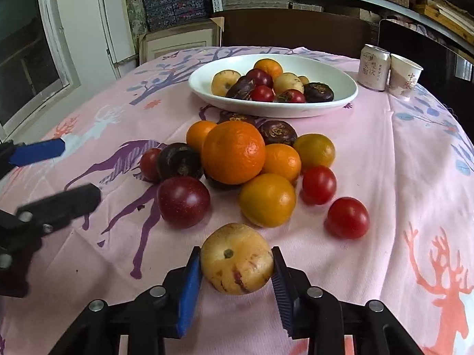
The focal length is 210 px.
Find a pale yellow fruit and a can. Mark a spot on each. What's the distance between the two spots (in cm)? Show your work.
Pale yellow fruit: at (236, 259), depth ≈ 9.7 cm
Can: at (375, 67), depth ≈ 27.4 cm
Difference across the image ≈ 37.8 cm
Depth difference = 27.4 − 9.7 = 17.7 cm
Straight-line distance = √(difference across the image² + depth difference²) = √(37.8² + 17.7²) = 41.7 cm
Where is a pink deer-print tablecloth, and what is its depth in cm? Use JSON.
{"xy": [407, 178], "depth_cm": 16.2}
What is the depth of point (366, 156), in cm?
19.2
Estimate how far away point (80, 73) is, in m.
0.86
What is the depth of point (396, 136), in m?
0.21
